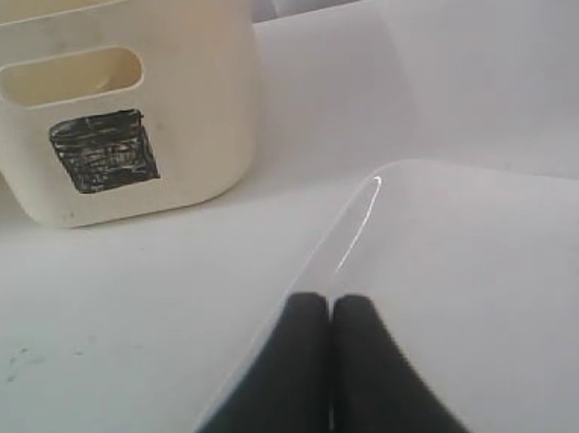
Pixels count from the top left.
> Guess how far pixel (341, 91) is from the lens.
590 millimetres or so.
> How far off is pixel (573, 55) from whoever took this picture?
I'd estimate 567 millimetres.
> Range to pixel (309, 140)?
It's 536 millimetres away.
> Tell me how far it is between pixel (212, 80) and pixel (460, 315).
My estimate is 198 millimetres.
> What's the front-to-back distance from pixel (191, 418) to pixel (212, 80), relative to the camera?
90 millimetres.
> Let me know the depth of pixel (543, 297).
About 367 millimetres from the camera.
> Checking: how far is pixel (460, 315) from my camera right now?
369 millimetres, roughly.
